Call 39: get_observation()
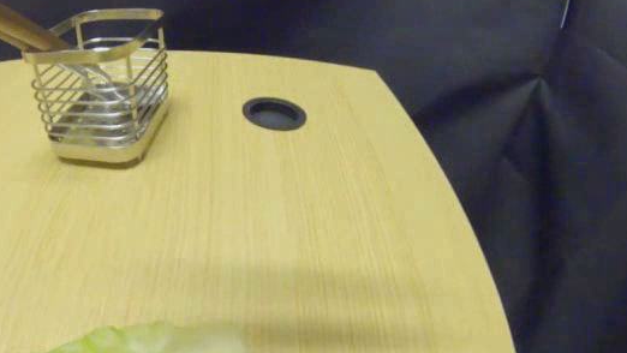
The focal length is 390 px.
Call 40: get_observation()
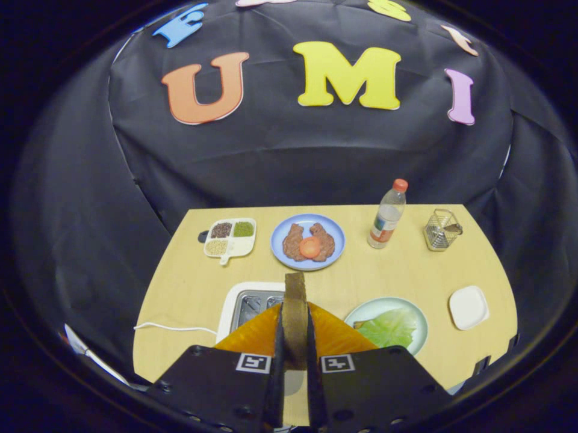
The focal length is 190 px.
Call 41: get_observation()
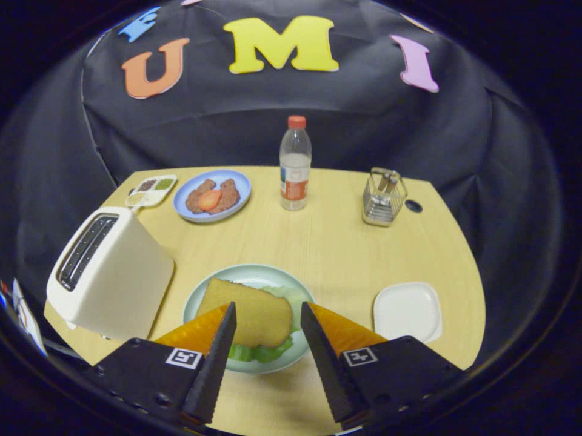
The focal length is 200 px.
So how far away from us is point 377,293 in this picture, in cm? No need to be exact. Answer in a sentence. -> By my estimate, point 377,293 is 29 cm from the camera.
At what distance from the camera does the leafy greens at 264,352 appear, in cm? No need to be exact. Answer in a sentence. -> The leafy greens at 264,352 have a depth from the camera of 19 cm.
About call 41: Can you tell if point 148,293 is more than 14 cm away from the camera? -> Yes
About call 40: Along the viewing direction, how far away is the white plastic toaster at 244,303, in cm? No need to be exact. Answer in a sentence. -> The white plastic toaster at 244,303 has a depth from the camera of 25 cm.
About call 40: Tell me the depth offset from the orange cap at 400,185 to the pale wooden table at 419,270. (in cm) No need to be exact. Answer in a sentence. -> Measured from the camera, the pale wooden table at 419,270 sits behind the orange cap at 400,185 by 6 cm.
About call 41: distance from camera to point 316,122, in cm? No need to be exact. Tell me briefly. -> Point 316,122 has a depth from the camera of 57 cm.
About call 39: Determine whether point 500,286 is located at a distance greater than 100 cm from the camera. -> No
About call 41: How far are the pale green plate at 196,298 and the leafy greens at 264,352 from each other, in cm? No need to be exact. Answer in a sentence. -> In the real scene, the pale green plate at 196,298 and the leafy greens at 264,352 are separated by 14 cm, point to point.
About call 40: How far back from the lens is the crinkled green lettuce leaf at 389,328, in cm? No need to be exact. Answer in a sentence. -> Looking through the camera, the crinkled green lettuce leaf at 389,328 is about 29 cm away.
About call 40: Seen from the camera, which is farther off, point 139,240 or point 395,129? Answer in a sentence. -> Comparing how far point 139,240 and point 395,129 are from the camera, the farther is point 139,240.
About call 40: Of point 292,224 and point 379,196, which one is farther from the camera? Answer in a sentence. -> Comparing point 292,224 and point 379,196, the more distant object is point 379,196.
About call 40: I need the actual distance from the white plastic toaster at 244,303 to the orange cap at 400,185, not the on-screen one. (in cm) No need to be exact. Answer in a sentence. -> The white plastic toaster at 244,303 and the orange cap at 400,185 are 39 cm apart.
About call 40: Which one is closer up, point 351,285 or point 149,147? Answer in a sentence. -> Between point 351,285 and point 149,147, the one more in the foreground is point 351,285.
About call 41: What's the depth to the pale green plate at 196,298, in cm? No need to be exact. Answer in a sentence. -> The pale green plate at 196,298 sits 25 cm from the camera.
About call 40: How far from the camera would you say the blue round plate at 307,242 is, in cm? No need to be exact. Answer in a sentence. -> The range from the camera to the blue round plate at 307,242 is 50 cm.
